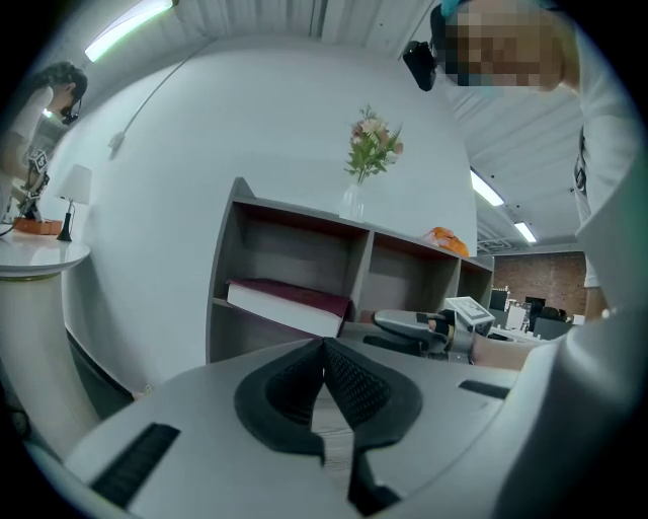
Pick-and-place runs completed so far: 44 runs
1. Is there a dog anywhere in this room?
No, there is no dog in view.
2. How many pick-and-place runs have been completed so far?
44 runs
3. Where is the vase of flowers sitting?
On top of the grey shelf
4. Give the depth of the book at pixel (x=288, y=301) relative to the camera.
23.5cm
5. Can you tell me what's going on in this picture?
A wide-angle view past a black gripper shows a grey shelf unit holding a large book, with flowers on top, a lamp on a white table to the left, and people on both sides.
